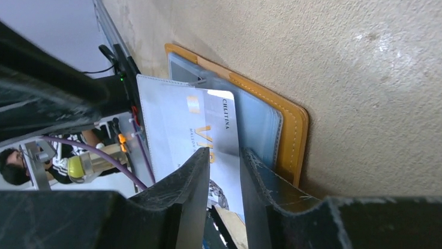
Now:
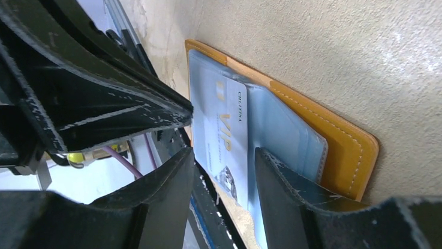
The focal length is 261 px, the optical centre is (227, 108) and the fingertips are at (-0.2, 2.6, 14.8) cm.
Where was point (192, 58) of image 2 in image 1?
[171, 61]
